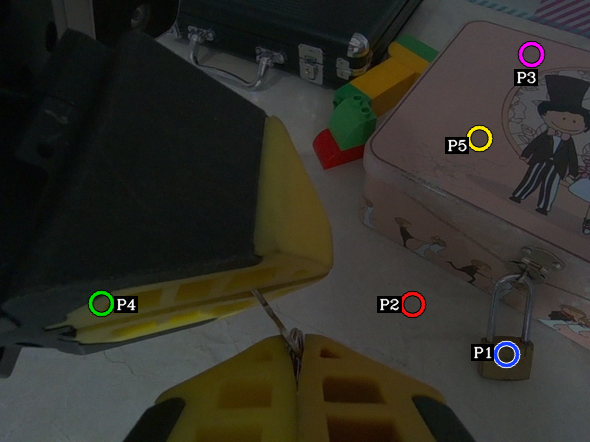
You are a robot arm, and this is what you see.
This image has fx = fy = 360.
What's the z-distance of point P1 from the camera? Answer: Its depth is about 22.7 cm.
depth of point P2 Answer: Maybe 27.0 cm.
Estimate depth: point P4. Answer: I'd say 5.9 cm.
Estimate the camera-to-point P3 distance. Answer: 27.0 cm or so.
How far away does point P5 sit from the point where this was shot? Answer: Roughly 23.5 cm from the viewpoint.
